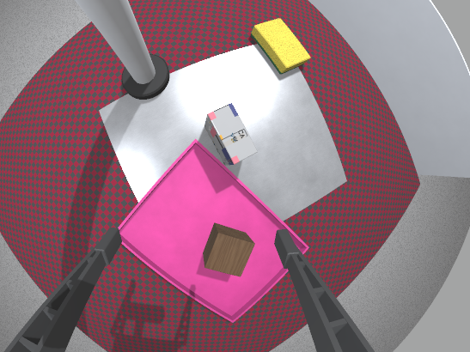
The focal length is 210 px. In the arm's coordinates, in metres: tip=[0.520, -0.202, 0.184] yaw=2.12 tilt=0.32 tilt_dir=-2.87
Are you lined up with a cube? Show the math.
Cube: pixel (227, 250)
Going straight down, the gripper lands at: (194, 192)
Error right in the picture ≈ 0.050 m
Error up in the picture ≈ -0.086 m
Picture right, in the arm's axes = (cos(yaw), sin(yaw)) = (cos(2.12), sin(2.12)) = (-0.522, 0.853)
Picture up, in the arm's axes = (-sin(yaw), cos(yaw)) = (-0.853, -0.522)
Move = error right × picture right + error up × picture up = 0.050 × (-0.522, 0.853) + (-0.086) × (-0.853, -0.522) = (0.047, 0.088) m
Goal = tip + move = (0.520, -0.202) + (0.047, 0.088) = (0.567, -0.114) m
Length of the move = √(0.047² + 0.088²) = 0.100 m
Lined up (within 0.02 m)? 0.100 ≥ 0.02, so no
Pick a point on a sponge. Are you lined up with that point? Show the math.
Sponge: pixel (280, 45)
Going straight down, the gripper lands at: (194, 192)
Error right in the picture ≈ 0.161 m
Error up in the picture ≈ 0.287 m
Picture right, in the arm's axes = (cos(yaw), sin(yaw)) = (cos(2.12), sin(2.12)) = (-0.522, 0.853)
Picture up, in the arm's axes = (-sin(yaw), cos(yaw)) = (-0.853, -0.522)
Move = error right × picture right + error up × picture up = 0.161 × (-0.522, 0.853) + 0.287 × (-0.853, -0.522) = (-0.329, -0.012) m
Goal = tip + move = (0.520, -0.202) + (-0.329, -0.012) = (0.191, -0.214) m
Length of the move = √((-0.329)² + (-0.012)²) = 0.329 m
Lined up (within 0.02 m)? 0.329 ≥ 0.02, so no
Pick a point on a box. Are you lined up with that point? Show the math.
Box: pixel (229, 135)
Going straight down, the gripper lands at: (194, 192)
Error right in the picture ≈ 0.048 m
Error up in the picture ≈ 0.087 m
Picture right, in the arm's axes = (cos(yaw), sin(yaw)) = (cos(2.12), sin(2.12)) = (-0.522, 0.853)
Picture up, in the arm's axes = (-sin(yaw), cos(yaw)) = (-0.853, -0.522)
Move = error right × picture right + error up × picture up = 0.048 × (-0.522, 0.853) + 0.087 × (-0.853, -0.522) = (-0.099, -0.004) m
Goal = tip + move = (0.520, -0.202) + (-0.099, -0.004) = (0.421, -0.206) m
Length of the move = √((-0.099)² + (-0.004)²) = 0.099 m
Lined up (within 0.02 m)? 0.099 ≥ 0.02, so no
